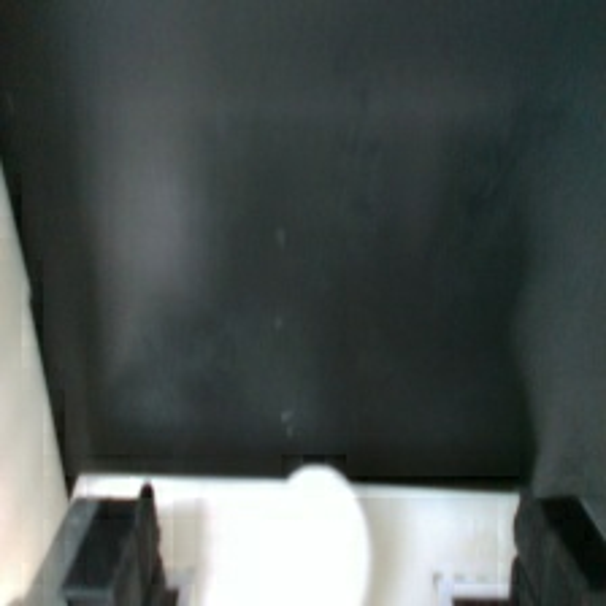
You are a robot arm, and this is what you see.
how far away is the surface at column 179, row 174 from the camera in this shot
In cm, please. approximately 8.5 cm
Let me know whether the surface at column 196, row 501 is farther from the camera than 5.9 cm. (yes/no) yes
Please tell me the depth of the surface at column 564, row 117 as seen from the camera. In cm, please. approximately 8.0 cm
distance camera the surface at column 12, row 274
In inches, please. approximately 3.5 in
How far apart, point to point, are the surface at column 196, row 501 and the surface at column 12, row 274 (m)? approximately 0.046 m
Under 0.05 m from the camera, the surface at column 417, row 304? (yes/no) no
